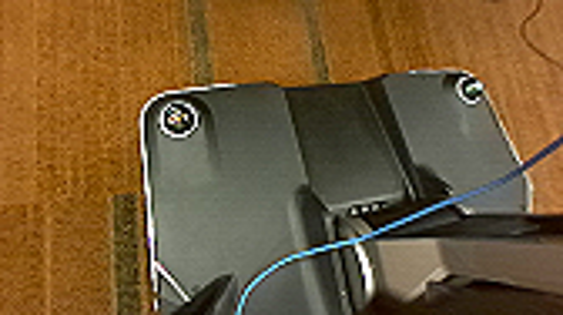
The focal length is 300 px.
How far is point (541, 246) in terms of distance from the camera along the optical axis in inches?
7.93

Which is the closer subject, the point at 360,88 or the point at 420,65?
the point at 360,88

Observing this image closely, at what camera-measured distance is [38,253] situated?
624mm

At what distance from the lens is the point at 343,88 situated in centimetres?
56.7

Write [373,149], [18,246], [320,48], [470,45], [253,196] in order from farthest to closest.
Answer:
[470,45] → [320,48] → [18,246] → [373,149] → [253,196]

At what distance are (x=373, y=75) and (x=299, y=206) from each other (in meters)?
0.604

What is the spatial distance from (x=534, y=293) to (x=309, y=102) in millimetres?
398

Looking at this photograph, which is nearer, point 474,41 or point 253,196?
point 253,196

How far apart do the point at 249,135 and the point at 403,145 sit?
0.268 metres

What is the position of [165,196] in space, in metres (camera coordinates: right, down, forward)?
(-0.158, 0.053, 0.417)

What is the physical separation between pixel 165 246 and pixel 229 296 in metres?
0.320

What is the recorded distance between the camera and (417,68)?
0.939m

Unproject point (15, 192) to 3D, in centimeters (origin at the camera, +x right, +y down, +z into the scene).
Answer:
(-55.7, 7.3, 63.5)

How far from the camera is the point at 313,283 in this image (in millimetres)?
405

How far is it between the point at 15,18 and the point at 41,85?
0.569 ft

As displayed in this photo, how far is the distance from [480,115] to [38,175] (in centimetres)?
91.3

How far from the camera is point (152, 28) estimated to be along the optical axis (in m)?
0.762

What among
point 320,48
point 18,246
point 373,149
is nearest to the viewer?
point 373,149

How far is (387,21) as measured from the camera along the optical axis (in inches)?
37.26

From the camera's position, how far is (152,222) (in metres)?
0.400

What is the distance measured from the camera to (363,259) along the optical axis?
35.1cm

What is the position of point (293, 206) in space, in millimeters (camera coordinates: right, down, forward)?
(17, 70, 440)

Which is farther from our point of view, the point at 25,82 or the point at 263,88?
the point at 25,82
